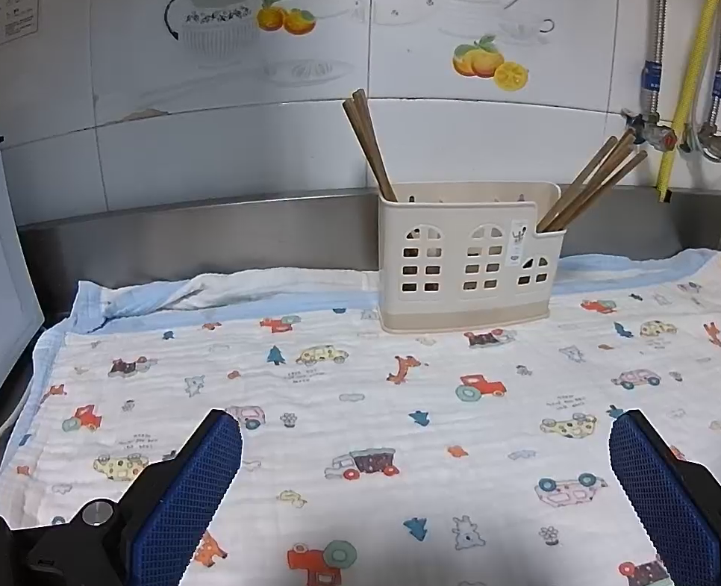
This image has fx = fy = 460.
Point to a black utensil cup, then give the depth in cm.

black utensil cup not found

Estimate, in the real 3D scene, the distance from pixel x=273, y=158 to the cartoon-print cloth near x=421, y=474.

37.8 centimeters

Find the cream utensil holder and give the pixel.

x=468, y=257

